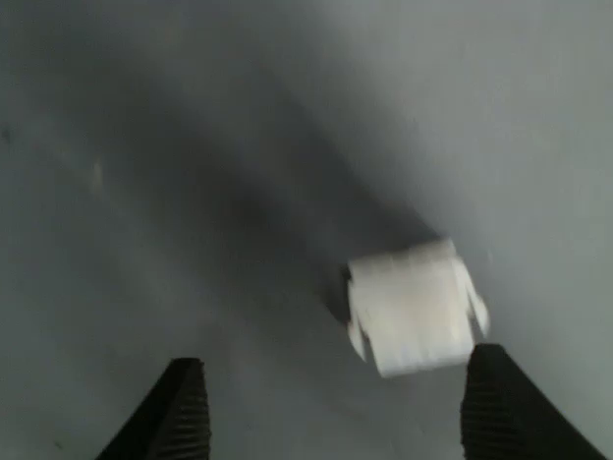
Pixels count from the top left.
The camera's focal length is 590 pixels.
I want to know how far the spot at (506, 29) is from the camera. 119 millimeters
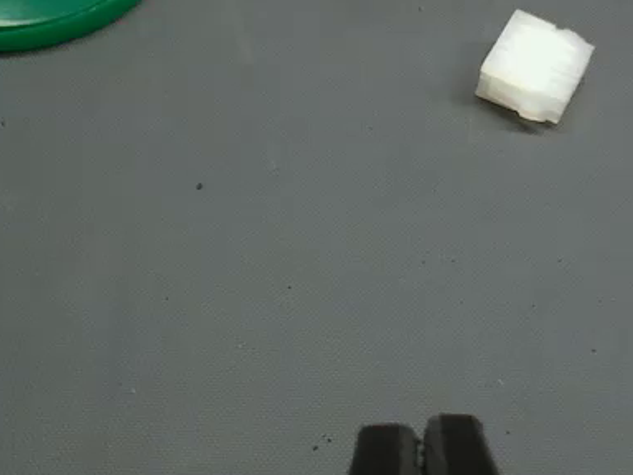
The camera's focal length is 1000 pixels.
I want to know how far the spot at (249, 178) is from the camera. 254 millimeters
